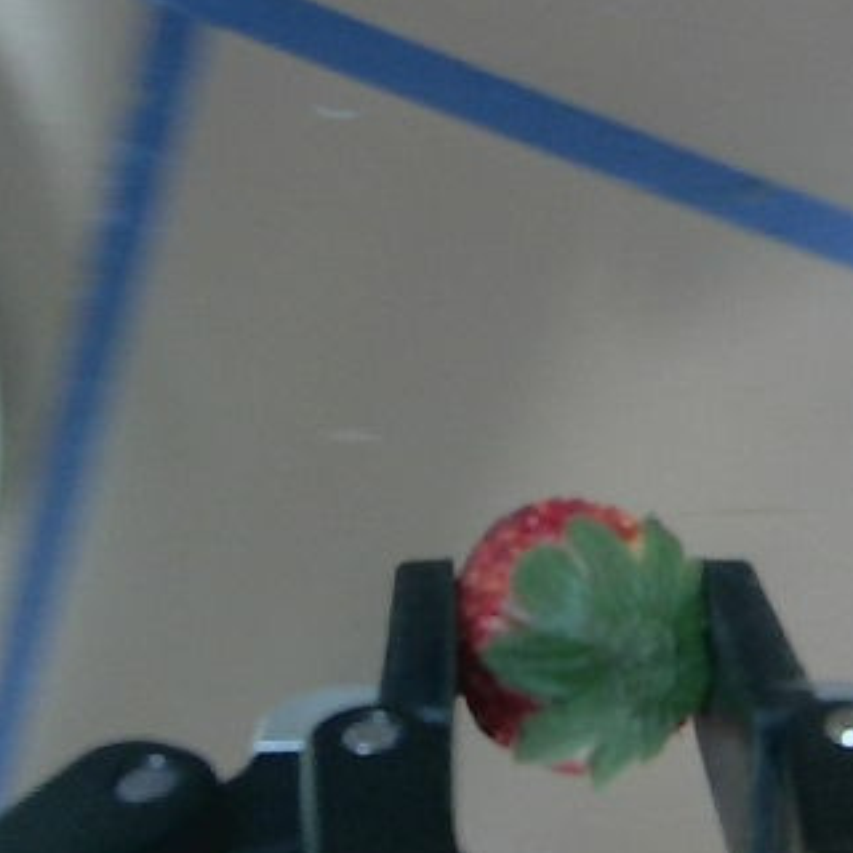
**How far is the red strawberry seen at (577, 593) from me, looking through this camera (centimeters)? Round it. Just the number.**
13

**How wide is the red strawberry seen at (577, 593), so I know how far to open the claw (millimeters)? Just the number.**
28

